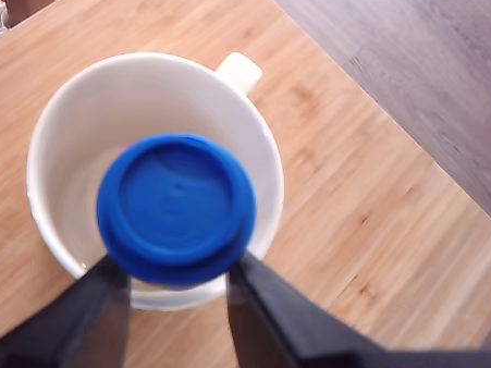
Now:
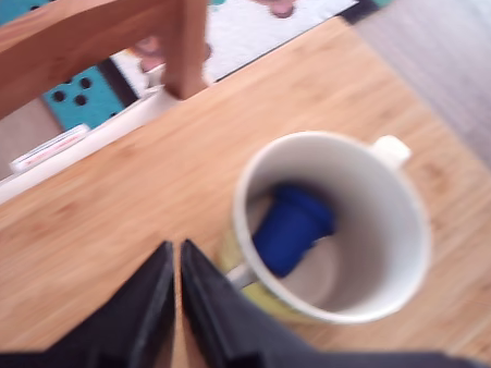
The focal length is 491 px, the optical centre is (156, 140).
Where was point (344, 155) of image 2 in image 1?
[180, 82]
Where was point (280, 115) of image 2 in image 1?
[124, 45]
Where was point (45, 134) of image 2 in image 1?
out of view
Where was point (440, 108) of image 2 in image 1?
[325, 35]
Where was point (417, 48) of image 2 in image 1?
out of view
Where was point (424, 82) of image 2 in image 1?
[309, 10]
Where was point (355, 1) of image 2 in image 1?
out of view
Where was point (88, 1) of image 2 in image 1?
out of view
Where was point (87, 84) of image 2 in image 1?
out of view
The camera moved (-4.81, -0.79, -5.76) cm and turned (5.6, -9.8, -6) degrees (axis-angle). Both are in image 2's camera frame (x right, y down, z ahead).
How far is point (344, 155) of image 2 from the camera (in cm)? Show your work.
Match in image 1: (180, 82)
Lens distortion: small
With the camera's turn undone = (180, 82) rotated by (-5.6, 9.8, 6) degrees = (269, 137)
Disparity in x = 269 − 344 = -75 px
Pixels from centre = 269 − 156 = 113 px
Depth = (focal length × move right − pixels from centre × move ahead) ÷ disparity = (491 × (-4.81) − 113 × (-5.76)) ÷ (-75) = (-2361.71 − (-650.88)) ÷ (-75) = -1710.83 ÷ (-75) = 22.8 cm
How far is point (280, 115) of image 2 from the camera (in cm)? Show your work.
Match in image 1: (124, 45)
Lens distortion: small
With the camera's turn undone = (124, 45) rotated by (-5.6, 9.8, 6) degrees = (216, 95)
Disparity in x = 216 − 280 = -64 px
Pixels from centre = 216 − 156 = 60 px
Depth = (focal length × move right − pixels from centre × move ahead) ÷ disparity = (491 × (-4.81) − 60 × (-5.76)) ÷ (-64) = (-2361.71 − (-345.6)) ÷ (-64) = -2016.11 ÷ (-64) = 31.5 cm
